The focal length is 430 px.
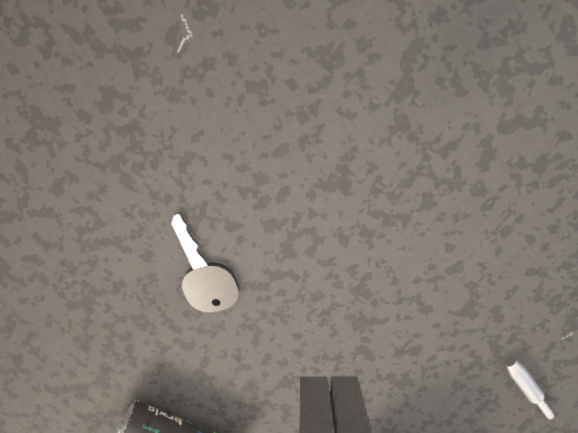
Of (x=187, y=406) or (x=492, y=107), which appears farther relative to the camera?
(x=187, y=406)

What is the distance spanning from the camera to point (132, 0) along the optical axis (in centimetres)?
14.4

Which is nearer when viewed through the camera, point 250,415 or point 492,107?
point 492,107

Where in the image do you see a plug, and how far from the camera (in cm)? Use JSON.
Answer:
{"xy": [527, 385], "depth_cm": 20.7}

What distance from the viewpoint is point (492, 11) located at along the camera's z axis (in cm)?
14.5

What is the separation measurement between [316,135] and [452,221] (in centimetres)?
6.8

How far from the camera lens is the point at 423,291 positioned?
0.194m

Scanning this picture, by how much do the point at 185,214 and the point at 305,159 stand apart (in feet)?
0.178

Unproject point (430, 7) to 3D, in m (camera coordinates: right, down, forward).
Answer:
(0.048, -0.070, 0.145)

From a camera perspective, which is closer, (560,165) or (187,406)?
(560,165)

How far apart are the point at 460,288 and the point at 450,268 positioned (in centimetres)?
1.2

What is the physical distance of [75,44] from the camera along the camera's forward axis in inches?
5.89

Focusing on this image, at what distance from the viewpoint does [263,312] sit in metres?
0.199

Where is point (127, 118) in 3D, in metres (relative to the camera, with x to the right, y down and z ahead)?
(-0.060, -0.036, 0.161)

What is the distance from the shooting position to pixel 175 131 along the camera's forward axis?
16.3 cm

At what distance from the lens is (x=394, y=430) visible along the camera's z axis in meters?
0.232

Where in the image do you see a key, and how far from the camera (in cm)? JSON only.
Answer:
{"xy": [204, 275], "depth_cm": 18.6}

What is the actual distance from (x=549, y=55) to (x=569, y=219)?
68mm

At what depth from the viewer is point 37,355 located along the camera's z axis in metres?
0.210
